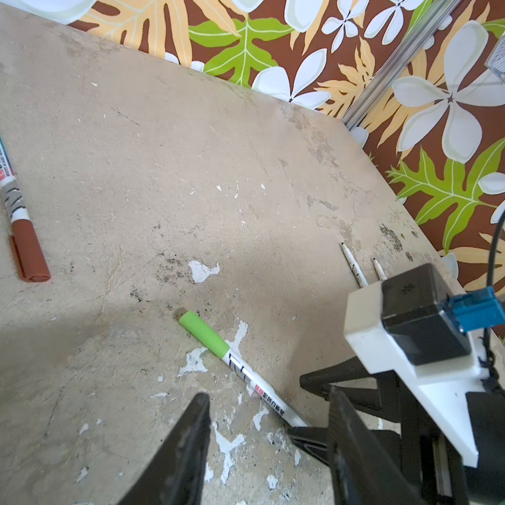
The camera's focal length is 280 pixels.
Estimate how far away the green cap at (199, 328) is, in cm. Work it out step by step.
True span ≈ 4.2 cm
Opposite edges: (183, 314), (226, 353)
Span in the image = sqrt((226 - 183)^2 + (353 - 314)^2) = 58 px
Depth = focal length * true span / span in the image = 280 * 4.2 / 58 = 20.3 cm
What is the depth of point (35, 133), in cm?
23.4
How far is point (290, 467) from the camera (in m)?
0.205
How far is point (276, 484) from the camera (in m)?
0.195
